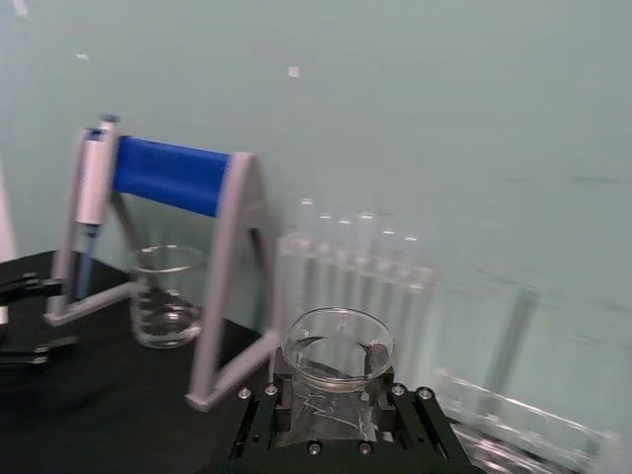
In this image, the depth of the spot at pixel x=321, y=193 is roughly 46.0 cm.
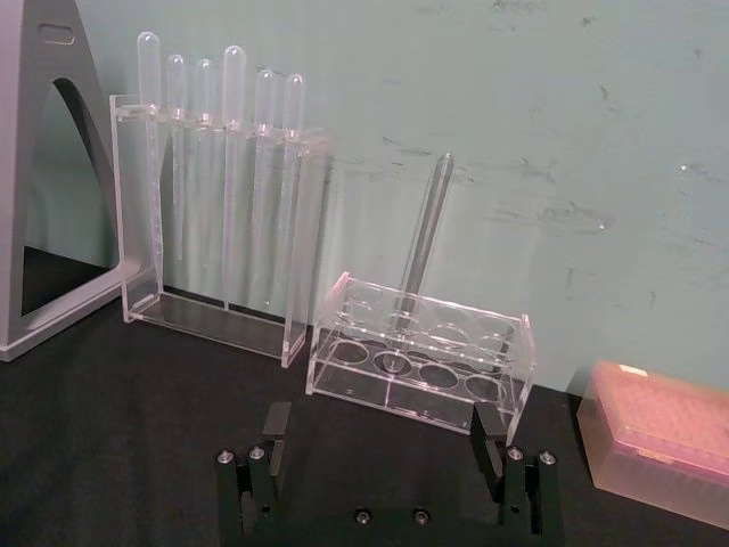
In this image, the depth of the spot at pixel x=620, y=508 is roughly 28.8 cm.
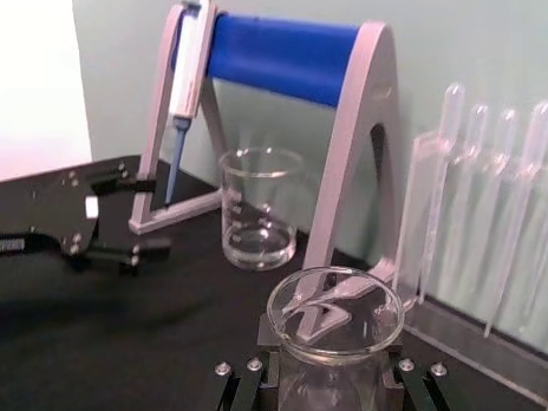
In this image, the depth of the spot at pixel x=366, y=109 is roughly 36.8 cm.
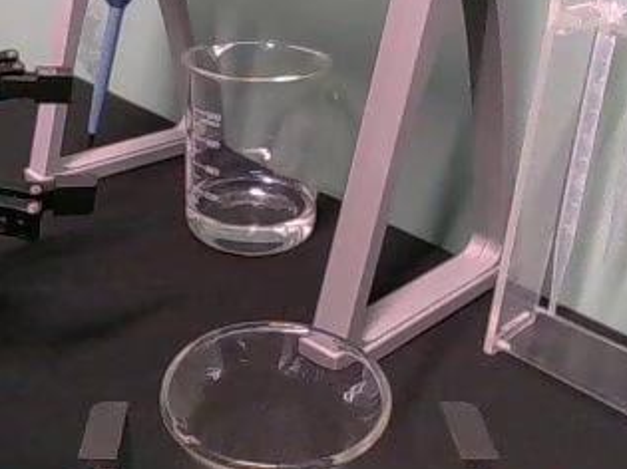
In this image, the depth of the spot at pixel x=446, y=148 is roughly 50.0 cm.
